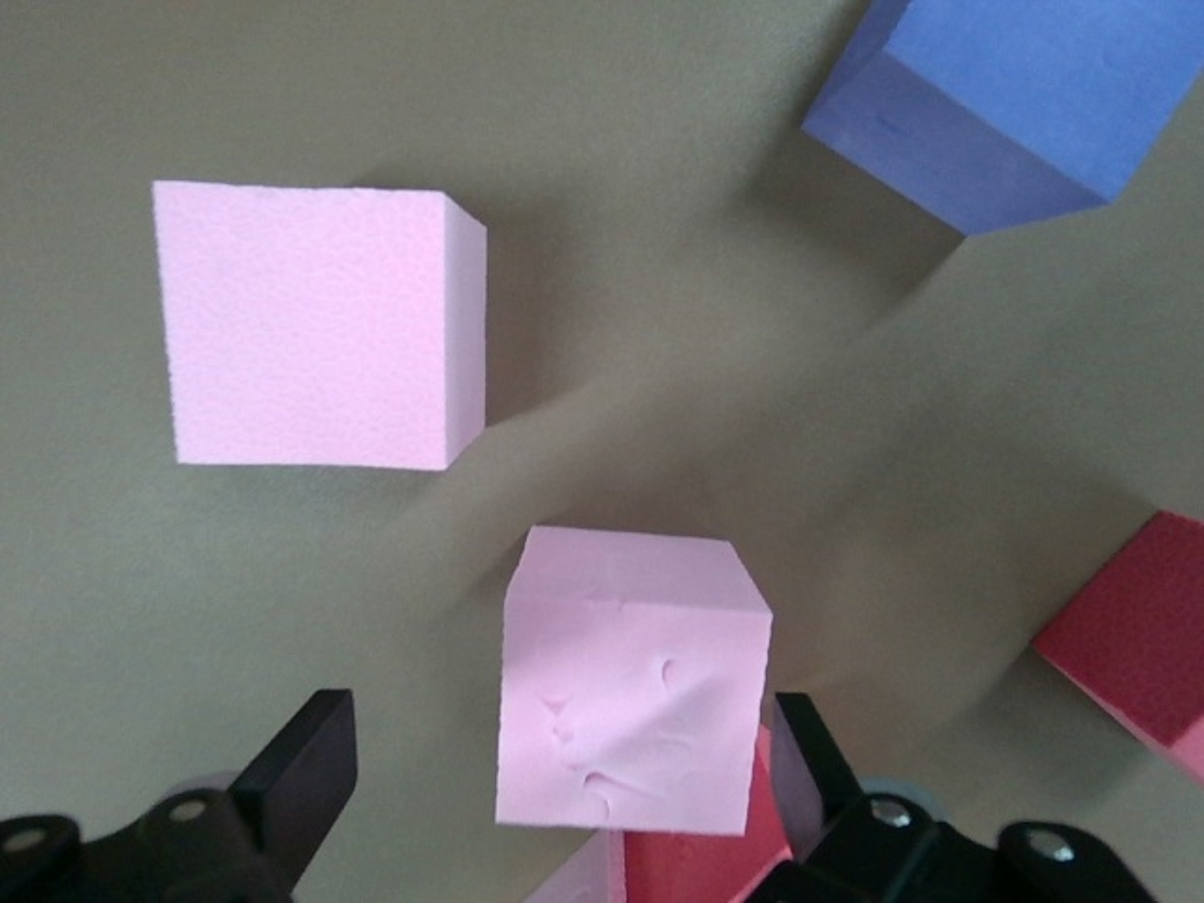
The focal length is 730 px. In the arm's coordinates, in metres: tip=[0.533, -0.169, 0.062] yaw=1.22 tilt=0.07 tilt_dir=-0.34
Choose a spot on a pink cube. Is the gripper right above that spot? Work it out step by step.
Pink cube: pixel (631, 689)
Going straight down, the gripper lands at: (563, 724)
Offset right in the image ~ 0.016 m
Offset up in the image ~ 0.008 m
Image right, in the arm's axes = (cos(yaw), sin(yaw)) = (cos(1.22), sin(1.22)) = (0.344, 0.939)
Image up, in the arm's axes = (-sin(yaw), cos(yaw)) = (-0.939, 0.344)
Move = offset right * image right + offset up * image up = 0.016 * (0.344, 0.939) + 0.008 * (-0.939, 0.344) = (-0.002, 0.018) m
Target = tip + move = (0.533, -0.169) + (-0.002, 0.018) = (0.531, -0.151) m
Distance to move = sqrt((-0.002)**2 + 0.018**2) = 0.018 m
Lined up (within 0.02 m)? 0.018 < 0.02, so yes
